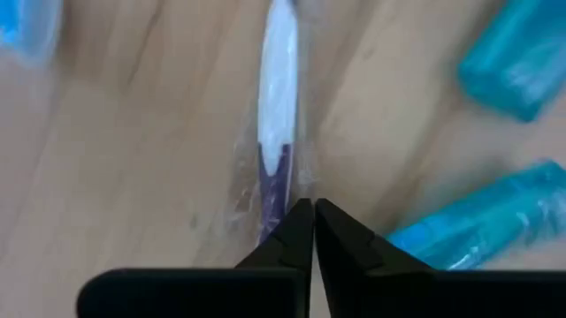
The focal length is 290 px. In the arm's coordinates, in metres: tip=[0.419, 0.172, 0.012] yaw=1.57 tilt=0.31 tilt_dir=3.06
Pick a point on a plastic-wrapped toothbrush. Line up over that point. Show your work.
Plastic-wrapped toothbrush: pixel (276, 140)
Spot straight below the gripper: (310, 205)
Offset right in the image ≈ -0.014 m
Offset up in the image ≈ 0.026 m
Image right, in the arm's axes = (cos(yaw), sin(yaw)) = (cos(1.57), sin(1.57)) = (0.001, 1.000)
Image up, in the arm's axes = (-sin(yaw), cos(yaw)) = (-1.000, 0.001)
Move = offset right · image right + offset up · image up = -0.014 · (0.001, 1.000) + 0.026 · (-1.000, 0.001) = (-0.026, -0.014) m
New position = tip + move = (0.419, 0.172) + (-0.026, -0.014) = (0.393, 0.158) m
Distance to move = √((-0.026)² + (-0.014)²) = 0.030 m
Lined up before moving (within 0.02 m)? 0.030 ≥ 0.02, so no
